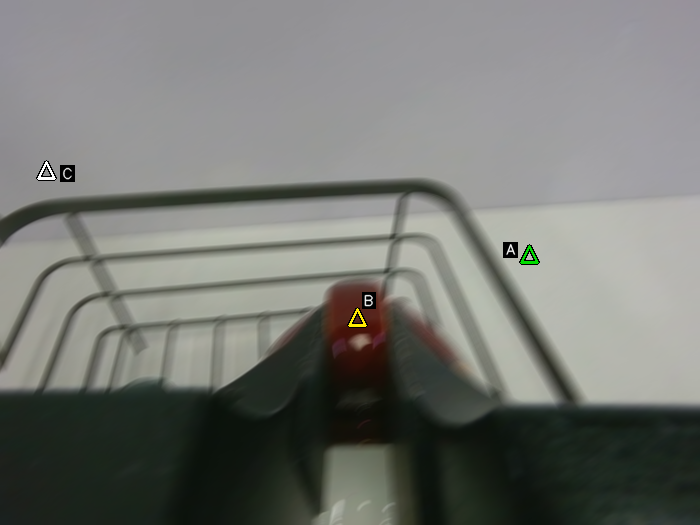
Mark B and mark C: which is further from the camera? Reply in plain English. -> Farther: mark C
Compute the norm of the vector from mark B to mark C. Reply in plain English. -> Around 33.5 cm.
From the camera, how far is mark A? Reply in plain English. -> Somewhere near 39.0 cm.
